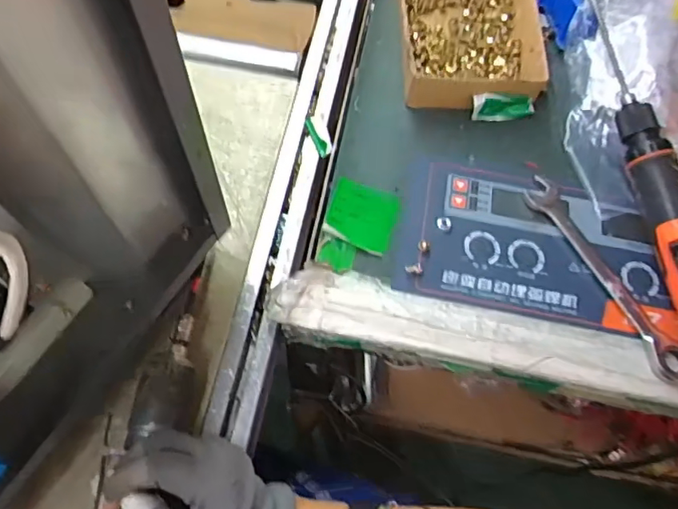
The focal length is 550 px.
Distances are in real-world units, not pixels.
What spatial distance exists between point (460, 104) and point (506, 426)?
0.525 meters

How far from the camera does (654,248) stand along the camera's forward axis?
498 millimetres

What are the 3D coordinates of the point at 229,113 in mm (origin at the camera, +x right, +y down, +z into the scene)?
(-115, -148, 575)

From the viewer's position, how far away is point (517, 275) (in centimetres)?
50.1

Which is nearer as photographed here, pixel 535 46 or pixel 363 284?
pixel 363 284

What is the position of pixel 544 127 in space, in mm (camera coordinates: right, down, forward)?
(207, -128, 570)

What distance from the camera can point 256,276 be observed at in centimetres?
51.1

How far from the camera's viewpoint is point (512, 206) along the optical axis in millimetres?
531

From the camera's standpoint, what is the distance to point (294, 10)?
0.861m

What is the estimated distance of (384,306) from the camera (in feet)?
1.563

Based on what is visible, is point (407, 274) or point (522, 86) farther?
point (522, 86)

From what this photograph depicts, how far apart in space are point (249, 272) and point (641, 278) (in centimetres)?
35.5

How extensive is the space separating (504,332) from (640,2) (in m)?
0.343

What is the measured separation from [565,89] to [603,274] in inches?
7.66

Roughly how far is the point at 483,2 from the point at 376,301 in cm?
37.3

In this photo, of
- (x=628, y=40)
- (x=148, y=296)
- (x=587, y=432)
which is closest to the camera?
(x=148, y=296)

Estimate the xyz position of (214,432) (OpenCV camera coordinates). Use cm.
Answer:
(-10.3, 14.7, 45.3)

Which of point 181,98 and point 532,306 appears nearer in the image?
point 181,98

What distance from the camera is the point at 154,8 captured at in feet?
0.835

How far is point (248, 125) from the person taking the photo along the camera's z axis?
0.572 meters

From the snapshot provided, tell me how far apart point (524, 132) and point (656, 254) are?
167mm

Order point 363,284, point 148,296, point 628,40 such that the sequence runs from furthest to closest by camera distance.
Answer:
1. point 628,40
2. point 363,284
3. point 148,296

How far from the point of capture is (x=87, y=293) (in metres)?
0.438
